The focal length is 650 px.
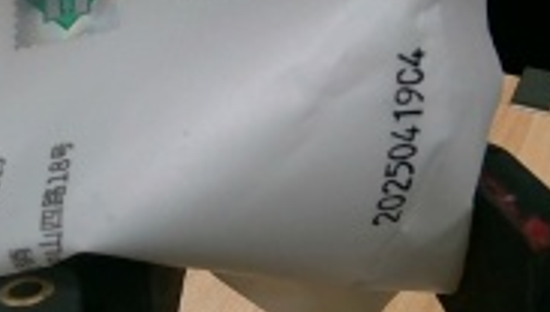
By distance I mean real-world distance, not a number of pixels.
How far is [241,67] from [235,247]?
0.059ft

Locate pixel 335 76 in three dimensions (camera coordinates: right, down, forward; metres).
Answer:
(0.006, -0.008, 0.062)

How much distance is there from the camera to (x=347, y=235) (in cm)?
6.9

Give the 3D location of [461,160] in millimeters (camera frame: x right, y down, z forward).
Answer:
(20, 0, 70)

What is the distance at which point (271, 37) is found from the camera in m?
0.064

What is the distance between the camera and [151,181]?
0.202 feet

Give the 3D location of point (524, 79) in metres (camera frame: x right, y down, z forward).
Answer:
(0.141, -0.044, 0.377)

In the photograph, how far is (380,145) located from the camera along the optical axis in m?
0.065

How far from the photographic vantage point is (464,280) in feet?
0.272

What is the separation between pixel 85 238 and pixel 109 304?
11 millimetres

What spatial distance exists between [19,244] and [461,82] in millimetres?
47

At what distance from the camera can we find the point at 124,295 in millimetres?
69

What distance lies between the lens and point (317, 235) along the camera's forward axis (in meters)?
0.067

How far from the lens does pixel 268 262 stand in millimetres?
68

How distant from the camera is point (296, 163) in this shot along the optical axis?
6.3cm
